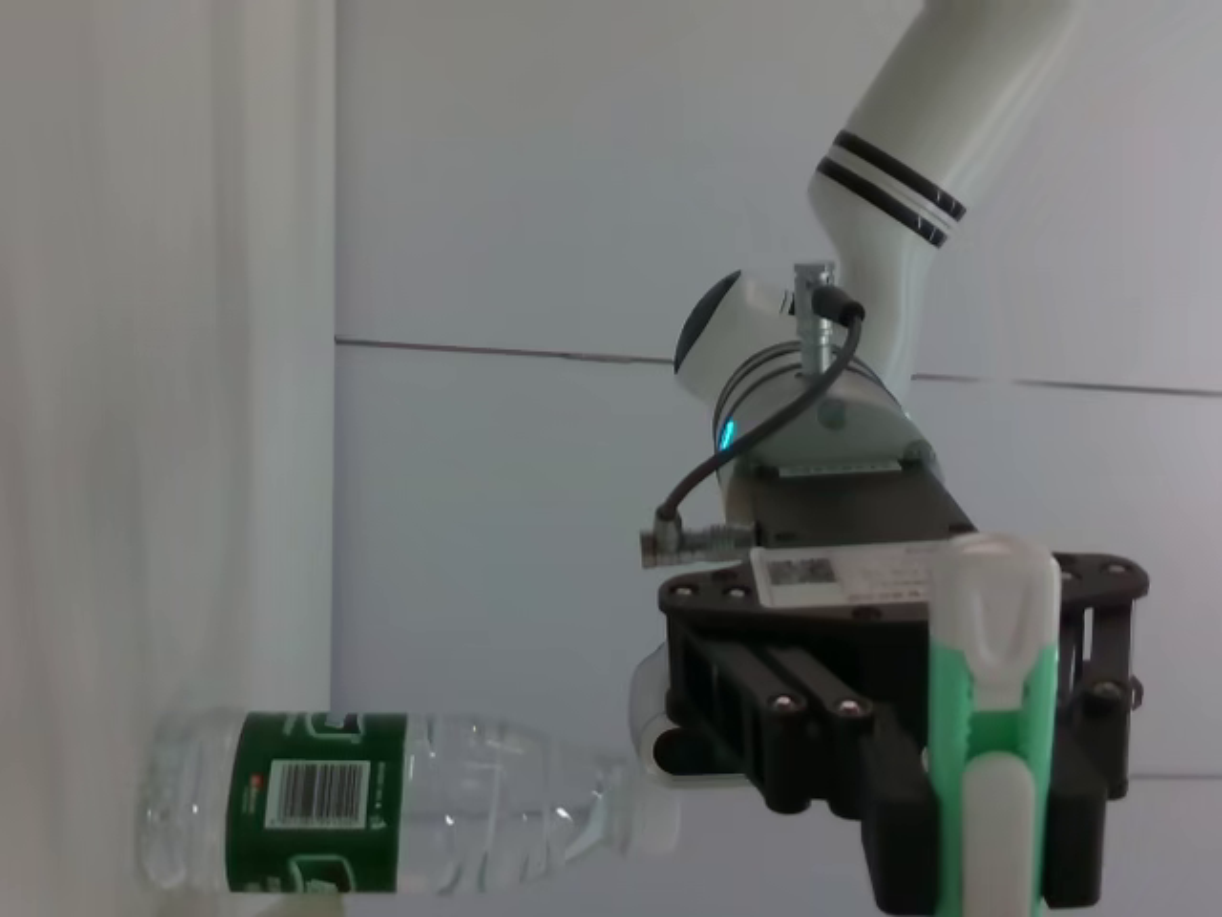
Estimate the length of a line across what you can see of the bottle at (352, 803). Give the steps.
Actual span ≈ 17.4 cm
Edge pixels: (142, 798), (677, 812)
Span in pixels = √((677 − 142)² + (812 − 798)²) = 535 px
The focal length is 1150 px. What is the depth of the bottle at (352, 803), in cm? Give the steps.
Distance = focal length × actual span / span in pixels = 1150 × 17.4 / 535 = 37.4 cm
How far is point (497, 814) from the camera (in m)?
0.388
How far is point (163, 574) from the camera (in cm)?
39.3
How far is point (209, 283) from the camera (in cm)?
44.0
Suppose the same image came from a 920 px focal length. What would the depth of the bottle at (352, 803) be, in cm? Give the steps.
Distance = focal length × actual span / span in pixels = 920 × 17.4 / 535 = 29.9 cm
